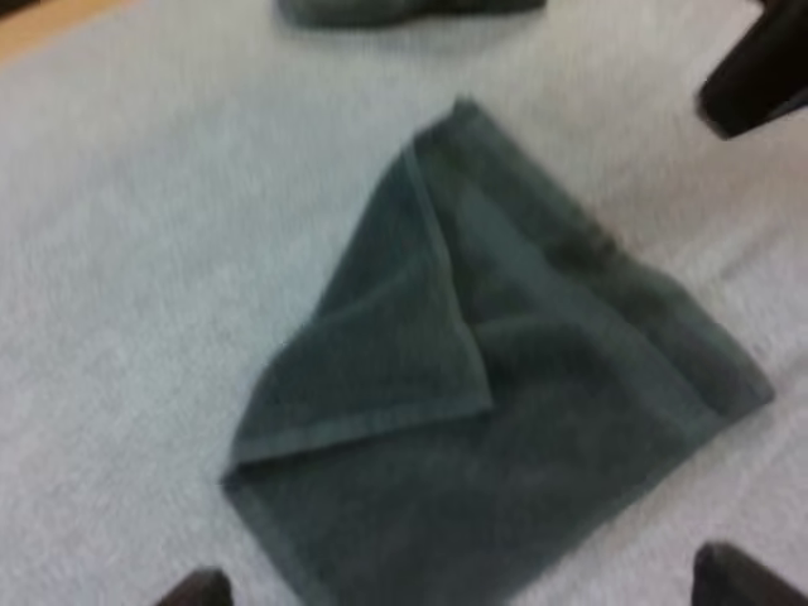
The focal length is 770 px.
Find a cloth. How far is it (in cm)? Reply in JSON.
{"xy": [493, 379], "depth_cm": 42.7}
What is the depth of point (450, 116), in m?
0.53
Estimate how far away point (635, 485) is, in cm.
40.4
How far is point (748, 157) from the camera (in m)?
0.54
